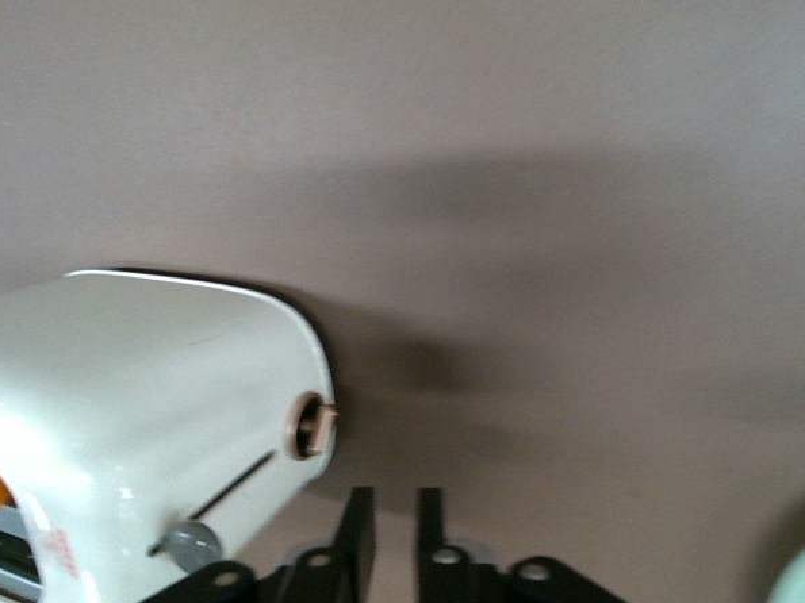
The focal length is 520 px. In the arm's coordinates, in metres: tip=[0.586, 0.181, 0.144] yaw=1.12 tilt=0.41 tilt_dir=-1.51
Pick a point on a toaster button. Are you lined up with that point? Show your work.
Toaster button: pixel (192, 545)
Going straight down, the gripper lands at: (508, 343)
Gap right in the image ≈ -0.089 m
Gap up in the image ≈ -0.042 m
Image right, in the arm's axes = (cos(yaw), sin(yaw)) = (cos(1.12), sin(1.12)) = (0.436, 0.900)
Image up, in the arm's axes = (-sin(yaw), cos(yaw)) = (-0.900, 0.436)
Move = gap right × image right + gap up × image up = -0.089 × (0.436, 0.900) + (-0.042) × (-0.900, 0.436) = (-0.001, -0.098) m
New position = tip + move = (0.586, 0.181) + (-0.001, -0.098) = (0.585, 0.083) m
Length of the move = √((-0.001)² + (-0.098)²) = 0.098 m
Lined up (within 0.02 m)? 0.098 ≥ 0.02, so no
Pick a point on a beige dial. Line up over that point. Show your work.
Beige dial: pixel (311, 423)
Going straight down, the gripper lands at: (508, 343)
Gap right in the image ≈ -0.100 m
Gap up in the image ≈ -0.044 m
Image right, in the arm's axes = (cos(yaw), sin(yaw)) = (cos(1.12), sin(1.12)) = (0.436, 0.900)
Image up, in the arm's axes = (-sin(yaw), cos(yaw)) = (-0.900, 0.436)
Move = gap right × image right + gap up × image up = -0.100 × (0.436, 0.900) + (-0.044) × (-0.900, 0.436) = (-0.004, -0.109) m
New position = tip + move = (0.586, 0.181) + (-0.004, -0.109) = (0.582, 0.072) m
Length of the move = √((-0.004)² + (-0.109)²) = 0.109 m
Lined up before the move (within 0.02 m)? 0.109 ≥ 0.02, so no
